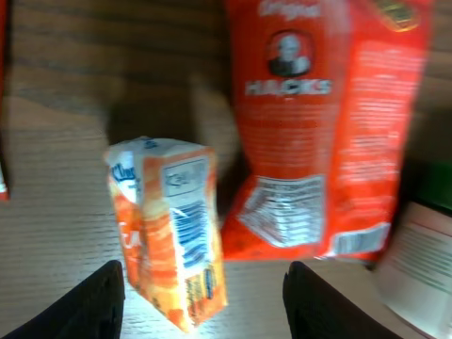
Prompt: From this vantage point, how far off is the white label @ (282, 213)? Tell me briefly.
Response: The white label @ (282, 213) sits about 12 centimeters away.

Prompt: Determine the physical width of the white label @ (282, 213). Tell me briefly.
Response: That'd be about 3 centimeters.

